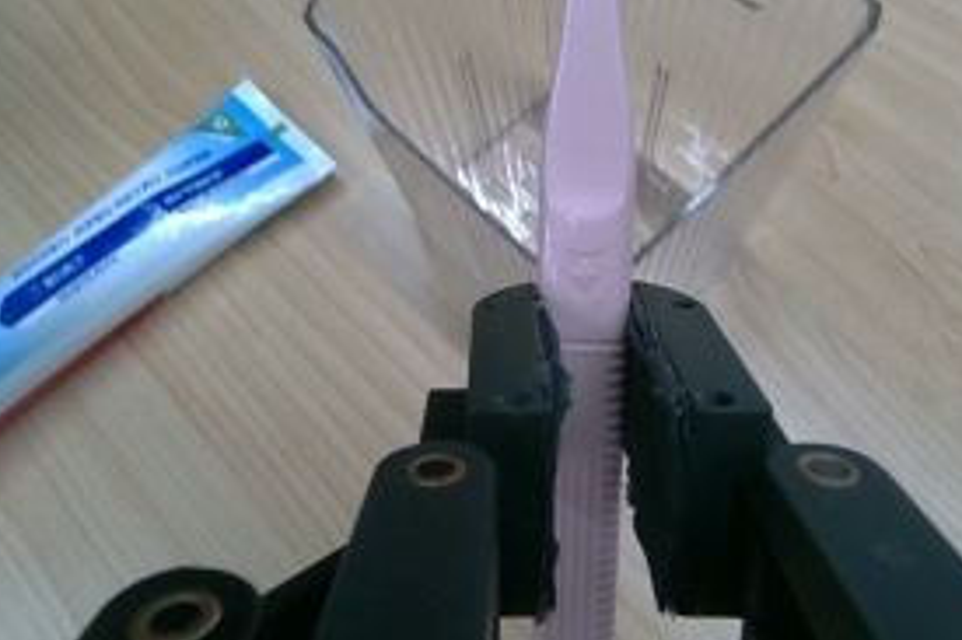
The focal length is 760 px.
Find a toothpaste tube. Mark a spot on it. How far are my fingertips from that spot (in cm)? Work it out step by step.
Where the fingertips would meet: at (576, 347), depth ~ 11.2 cm
Toothpaste tube: at (57, 295), depth ~ 25.5 cm
Forward = object depth - fingertip depth = 25.5 - 11.2 = 14.3 cm
Right of the fingertips ~ -16.3 cm
Down from the fingertips ~ -0.9 cm
Total distance = sqrt(forward**2 + right**2 + down**2) = sqrt(14.3**2 + (-16.3)**2 + (-0.9)**2) = 21.7 cm
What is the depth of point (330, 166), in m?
0.288
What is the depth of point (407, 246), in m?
0.283
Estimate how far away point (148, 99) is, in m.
0.319
